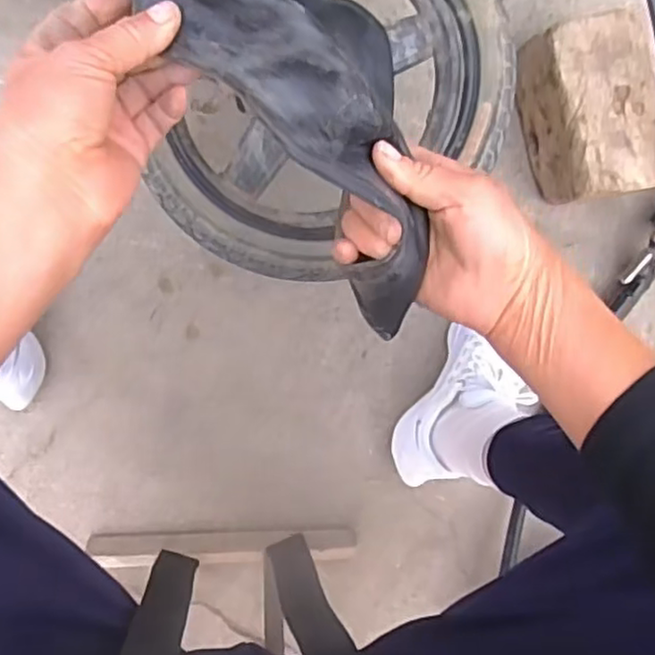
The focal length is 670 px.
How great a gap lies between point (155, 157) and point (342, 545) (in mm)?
500

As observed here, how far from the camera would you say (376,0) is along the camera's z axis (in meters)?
0.785

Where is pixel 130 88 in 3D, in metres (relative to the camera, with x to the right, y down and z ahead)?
(-0.103, -0.125, 0.343)

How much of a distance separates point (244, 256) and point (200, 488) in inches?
13.12

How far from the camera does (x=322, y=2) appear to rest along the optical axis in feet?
1.701

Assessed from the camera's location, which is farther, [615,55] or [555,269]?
[615,55]

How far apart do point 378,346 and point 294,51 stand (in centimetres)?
52.5

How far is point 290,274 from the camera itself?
0.592 meters

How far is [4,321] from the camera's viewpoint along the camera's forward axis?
272 mm

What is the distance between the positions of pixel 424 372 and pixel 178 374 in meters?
0.291

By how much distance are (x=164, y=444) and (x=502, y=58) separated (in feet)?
1.771

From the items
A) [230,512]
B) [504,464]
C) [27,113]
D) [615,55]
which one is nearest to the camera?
[27,113]

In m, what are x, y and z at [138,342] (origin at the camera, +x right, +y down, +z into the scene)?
(-0.221, 0.018, 0.777)

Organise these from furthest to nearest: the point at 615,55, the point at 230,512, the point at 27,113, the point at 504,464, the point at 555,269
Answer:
the point at 230,512, the point at 615,55, the point at 504,464, the point at 555,269, the point at 27,113

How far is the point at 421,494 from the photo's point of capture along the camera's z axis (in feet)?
2.718

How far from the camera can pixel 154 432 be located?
30.85 inches

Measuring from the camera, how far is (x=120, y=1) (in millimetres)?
348

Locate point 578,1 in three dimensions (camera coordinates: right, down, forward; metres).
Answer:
(0.298, -0.388, 0.815)

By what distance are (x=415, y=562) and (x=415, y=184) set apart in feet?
1.940

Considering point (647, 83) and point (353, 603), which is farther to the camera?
point (353, 603)

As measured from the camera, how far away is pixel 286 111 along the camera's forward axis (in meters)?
0.329

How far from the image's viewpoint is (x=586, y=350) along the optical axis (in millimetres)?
361

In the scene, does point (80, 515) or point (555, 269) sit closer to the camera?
point (555, 269)
